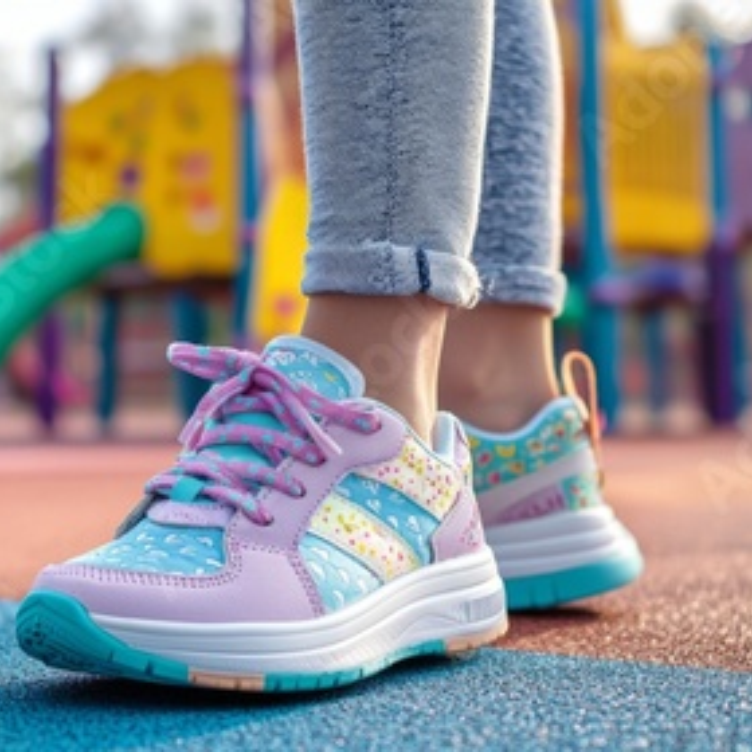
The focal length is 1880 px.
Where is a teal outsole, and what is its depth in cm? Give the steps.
Pixel: (114, 656)
Edge pixels: (17, 635), (490, 640)
Size in pixels = sqrt((490 - 17)^2 + (640 - 635)^2) = 473 px
True size: about 17.6 cm
Depth = focal length * true size / size in pixels = 1880 * 17.6 / 473 = 70.0 cm
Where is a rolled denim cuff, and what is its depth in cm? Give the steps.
Pixel: (390, 272)
Edge pixels: (307, 267), (476, 280)
Size in pixels = sqrt((476 - 307)^2 + (280 - 267)^2) = 169 px
True size: about 7.1 cm
Depth = focal length * true size / size in pixels = 1880 * 7.1 / 169 = 79.0 cm
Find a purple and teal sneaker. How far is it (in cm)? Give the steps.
Pixel: (280, 543)
Edge pixels: (17, 624), (468, 484)
Size in pixels = sqrt((468 - 17)^2 + (624 - 484)^2) = 472 px
True size: about 19.2 cm
Depth = focal length * true size / size in pixels = 1880 * 19.2 / 472 = 76.5 cm
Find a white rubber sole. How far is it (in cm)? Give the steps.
Pixel: (339, 635)
Edge pixels: (103, 629), (500, 602)
Size in pixels = sqrt((500 - 103)^2 + (629 - 602)^2) = 398 px
True size: about 16.1 cm
Depth = focal length * true size / size in pixels = 1880 * 16.1 / 398 = 76.1 cm
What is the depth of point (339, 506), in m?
0.778
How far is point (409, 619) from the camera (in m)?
0.786
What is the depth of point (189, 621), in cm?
71.6
